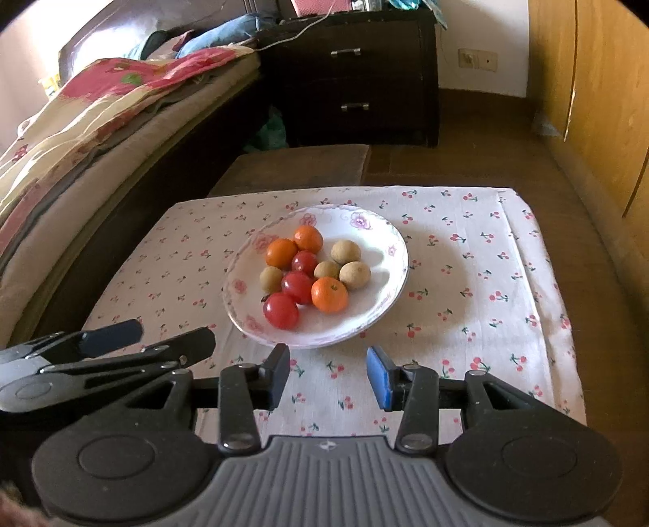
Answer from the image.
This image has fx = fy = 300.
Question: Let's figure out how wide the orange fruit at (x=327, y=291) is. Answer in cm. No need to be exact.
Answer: 3

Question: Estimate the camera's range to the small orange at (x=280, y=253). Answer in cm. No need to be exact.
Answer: 32

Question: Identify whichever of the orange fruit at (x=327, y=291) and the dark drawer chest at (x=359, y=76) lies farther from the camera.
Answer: dark drawer chest

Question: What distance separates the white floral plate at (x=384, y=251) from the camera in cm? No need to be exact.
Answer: 31

